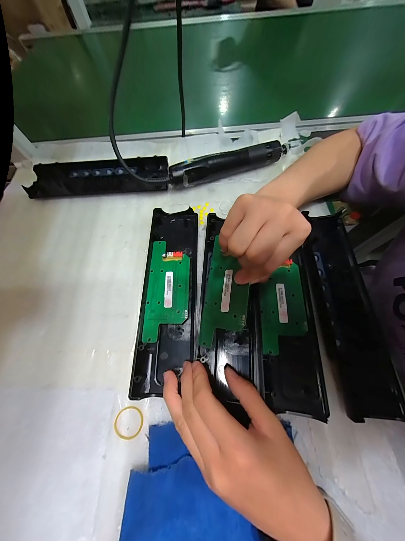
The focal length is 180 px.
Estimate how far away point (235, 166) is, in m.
0.290
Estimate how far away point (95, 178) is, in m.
0.307
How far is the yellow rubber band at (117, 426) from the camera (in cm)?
19.1
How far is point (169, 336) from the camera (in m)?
0.230
